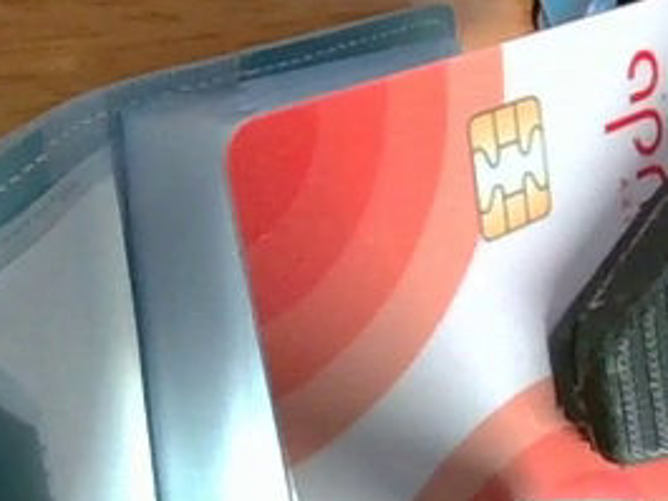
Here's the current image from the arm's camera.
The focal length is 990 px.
[request] From the camera, how far is the spot at (298, 401) in millimetres? Reply in plain English.
[reply] The camera is 77 millimetres from the spot at (298, 401).
[request] From the camera, how far is the spot at (618, 152) in millimetres? Reply in plain English.
[reply] The camera is 92 millimetres from the spot at (618, 152).
[request] From the camera, how far is the spot at (313, 426) in millimetres? Reply in plain English.
[reply] The camera is 78 millimetres from the spot at (313, 426).
[request] From the camera, how far is the spot at (555, 134) in millimetres? Reply in plain English.
[reply] The camera is 87 millimetres from the spot at (555, 134).
[request] From the camera, how far is the spot at (36, 391) in millimetres? Reply in plain English.
[reply] The camera is 107 millimetres from the spot at (36, 391).
